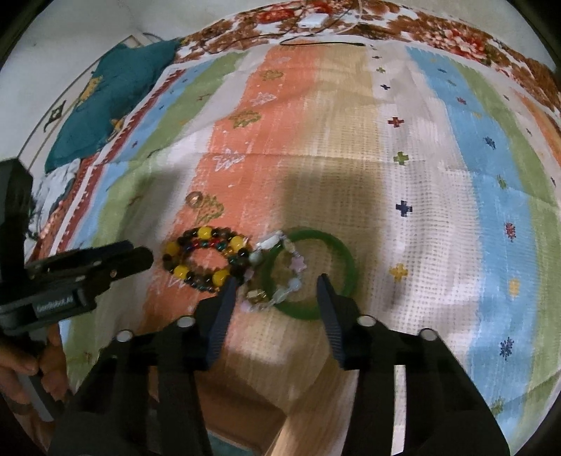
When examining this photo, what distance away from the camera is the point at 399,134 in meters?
0.197

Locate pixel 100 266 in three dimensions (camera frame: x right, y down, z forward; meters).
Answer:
(-0.118, 0.024, 0.104)

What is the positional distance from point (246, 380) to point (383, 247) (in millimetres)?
155

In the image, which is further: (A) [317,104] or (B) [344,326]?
(A) [317,104]

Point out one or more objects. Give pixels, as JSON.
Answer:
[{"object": "beaded bracelet", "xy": [207, 257]}, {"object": "pastel charm bracelet", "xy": [280, 276]}, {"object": "teal pillow", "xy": [108, 91]}, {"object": "green bangle", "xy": [345, 259]}]

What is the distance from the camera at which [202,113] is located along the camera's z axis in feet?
1.010

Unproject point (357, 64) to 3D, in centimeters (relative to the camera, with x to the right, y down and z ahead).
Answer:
(14.2, -30.1, 28.7)

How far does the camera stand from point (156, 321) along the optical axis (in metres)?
0.175

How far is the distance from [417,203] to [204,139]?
267mm

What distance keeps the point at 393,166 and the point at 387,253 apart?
90mm

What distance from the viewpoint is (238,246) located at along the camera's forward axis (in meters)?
0.185

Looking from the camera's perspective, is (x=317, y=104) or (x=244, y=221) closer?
(x=244, y=221)

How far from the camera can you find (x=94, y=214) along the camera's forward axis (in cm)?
28.5

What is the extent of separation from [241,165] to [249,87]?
0.190 m

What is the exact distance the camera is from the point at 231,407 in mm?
126

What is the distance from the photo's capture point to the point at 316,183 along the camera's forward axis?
199 millimetres

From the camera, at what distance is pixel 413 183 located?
172 mm

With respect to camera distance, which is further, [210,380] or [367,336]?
[210,380]
